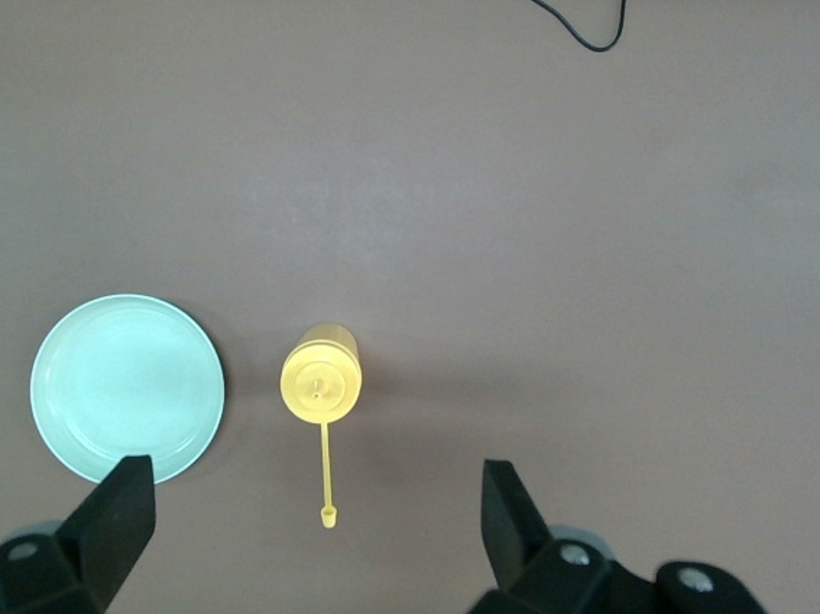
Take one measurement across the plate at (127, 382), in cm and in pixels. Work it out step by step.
Real span ≈ 19.6 cm
Opposite edges: (31, 388), (223, 388)
Apparent span = 223 - 31 = 192 px
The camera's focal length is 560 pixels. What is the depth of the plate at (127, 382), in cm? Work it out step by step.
Depth = focal length × real span / apparent span = 560 × 19.6 / 192 = 57.2 cm
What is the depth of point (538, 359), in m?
0.59
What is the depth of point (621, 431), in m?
0.59
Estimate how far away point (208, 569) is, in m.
0.59
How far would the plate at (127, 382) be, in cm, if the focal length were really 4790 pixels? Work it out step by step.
Depth = focal length × real span / apparent span = 4790 × 19.6 / 192 = 489.0 cm
